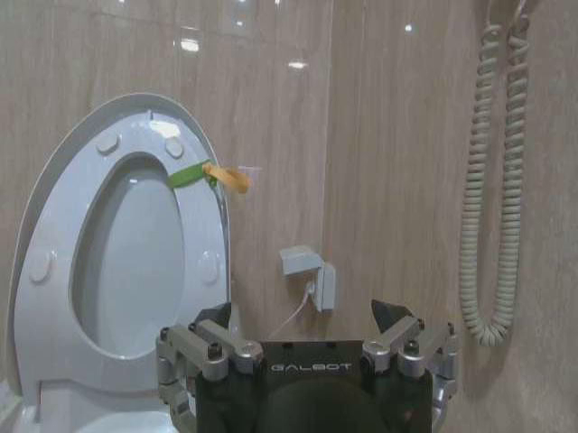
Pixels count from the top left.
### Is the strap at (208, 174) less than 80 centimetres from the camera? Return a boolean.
True

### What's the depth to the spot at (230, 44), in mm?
900

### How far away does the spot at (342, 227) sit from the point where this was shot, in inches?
31.9

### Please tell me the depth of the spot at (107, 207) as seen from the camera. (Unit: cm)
59.5

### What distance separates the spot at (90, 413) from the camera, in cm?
54.4

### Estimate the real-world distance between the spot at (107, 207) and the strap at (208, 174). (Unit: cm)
21.2

